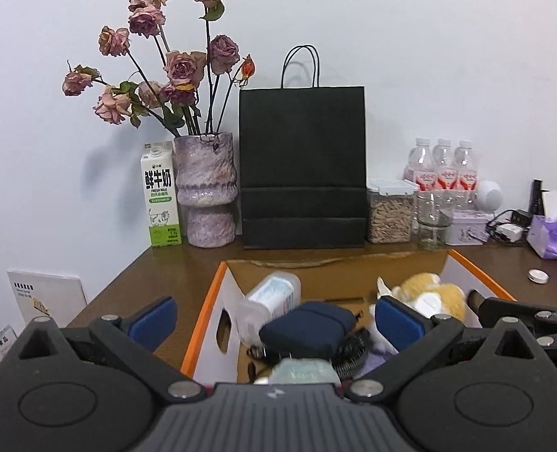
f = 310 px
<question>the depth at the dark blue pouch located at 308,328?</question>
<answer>28.5 cm</answer>
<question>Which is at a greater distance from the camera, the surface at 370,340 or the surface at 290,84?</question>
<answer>The surface at 290,84</answer>
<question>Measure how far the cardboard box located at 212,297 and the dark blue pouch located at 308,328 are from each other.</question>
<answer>10.8 cm</answer>
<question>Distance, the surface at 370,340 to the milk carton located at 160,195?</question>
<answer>53.7 cm</answer>
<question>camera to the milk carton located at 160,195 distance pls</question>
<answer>65.3 cm</answer>
